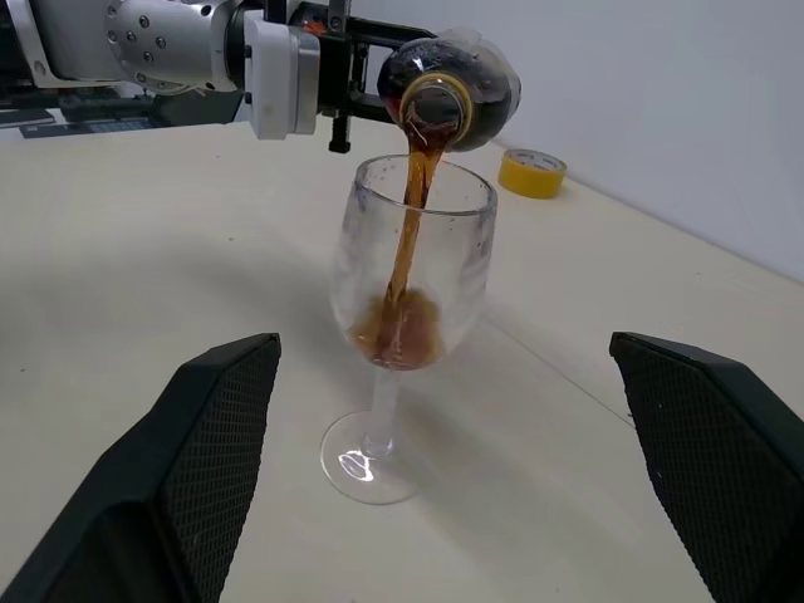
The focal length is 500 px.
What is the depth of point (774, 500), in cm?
6.1
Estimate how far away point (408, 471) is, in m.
0.297
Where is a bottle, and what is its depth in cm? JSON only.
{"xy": [450, 82], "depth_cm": 20.5}
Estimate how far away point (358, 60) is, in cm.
25.6
